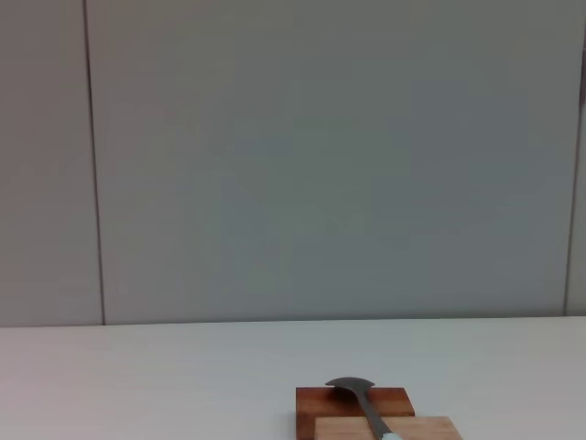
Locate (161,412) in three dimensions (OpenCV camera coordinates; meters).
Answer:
(-0.072, 0.109, 0.324)

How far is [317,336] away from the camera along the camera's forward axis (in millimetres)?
442

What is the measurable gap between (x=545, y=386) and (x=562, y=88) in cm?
24.3

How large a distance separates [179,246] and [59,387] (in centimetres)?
14.9

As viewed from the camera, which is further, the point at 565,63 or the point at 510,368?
the point at 565,63

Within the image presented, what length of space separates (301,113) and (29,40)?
8.44 inches

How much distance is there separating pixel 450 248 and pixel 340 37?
0.20 meters

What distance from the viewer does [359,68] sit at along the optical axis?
17.51 inches

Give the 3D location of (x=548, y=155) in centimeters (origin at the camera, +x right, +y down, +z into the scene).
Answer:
(21.5, -5.5, 46.5)

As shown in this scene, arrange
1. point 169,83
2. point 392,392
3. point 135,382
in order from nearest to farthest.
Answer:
point 392,392
point 135,382
point 169,83

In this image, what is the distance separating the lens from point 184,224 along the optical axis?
465 mm

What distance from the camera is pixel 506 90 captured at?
45.3cm

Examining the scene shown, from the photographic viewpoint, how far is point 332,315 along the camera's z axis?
0.48m

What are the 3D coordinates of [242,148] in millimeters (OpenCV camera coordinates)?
(-36, -61, 454)

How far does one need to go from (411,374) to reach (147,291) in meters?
0.23

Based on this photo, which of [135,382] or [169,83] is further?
[169,83]

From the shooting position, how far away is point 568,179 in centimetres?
47.0

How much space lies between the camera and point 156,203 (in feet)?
1.51

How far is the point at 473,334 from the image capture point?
443 mm

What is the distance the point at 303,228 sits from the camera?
18.48 inches

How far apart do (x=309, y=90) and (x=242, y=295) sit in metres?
0.18

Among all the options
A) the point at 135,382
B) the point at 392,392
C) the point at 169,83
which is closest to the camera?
the point at 392,392
